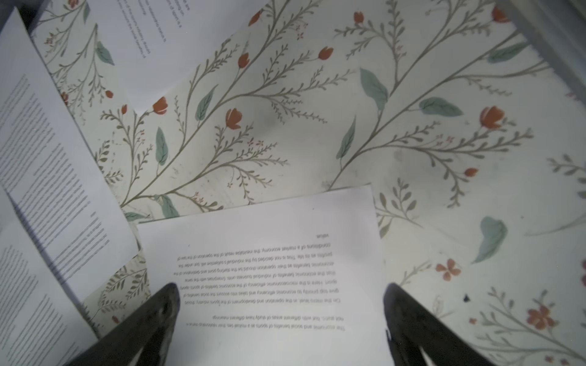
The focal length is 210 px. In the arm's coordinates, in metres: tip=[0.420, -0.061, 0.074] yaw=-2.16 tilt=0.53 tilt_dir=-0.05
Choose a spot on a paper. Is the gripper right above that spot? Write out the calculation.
Paper: pixel (273, 268)
Where the gripper would land: (304, 249)
Offset right in the picture ≈ -0.024 m
Offset up in the picture ≈ -0.018 m
Picture right, in the arm's axes = (cos(yaw), sin(yaw)) = (cos(-2.16), sin(-2.16)) = (-0.556, -0.831)
Picture up, in the arm's axes = (-sin(yaw), cos(yaw)) = (0.831, -0.556)
Move = offset right * picture right + offset up * picture up = -0.024 * (-0.556, -0.831) + (-0.018) * (0.831, -0.556) = (-0.002, 0.030) m
Target = tip + move = (0.420, -0.061) + (-0.002, 0.030) = (0.418, -0.031) m
Length of the move = sqrt((-0.002)^2 + 0.030^2) = 0.030 m
Lined up (within 0.02 m)? 0.030 >= 0.02, so no
